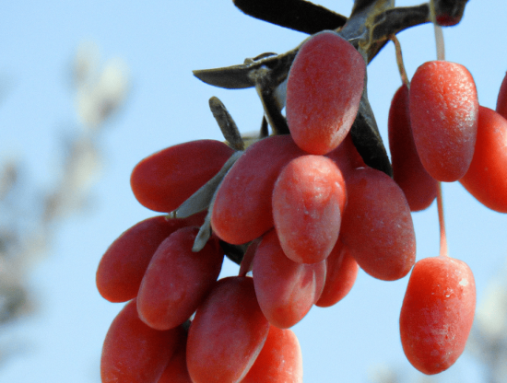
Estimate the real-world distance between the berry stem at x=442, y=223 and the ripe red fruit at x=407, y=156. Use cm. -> 1.2 centimetres
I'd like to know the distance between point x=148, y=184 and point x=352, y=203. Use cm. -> 3.9 centimetres
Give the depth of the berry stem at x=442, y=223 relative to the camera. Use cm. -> 14.1 centimetres
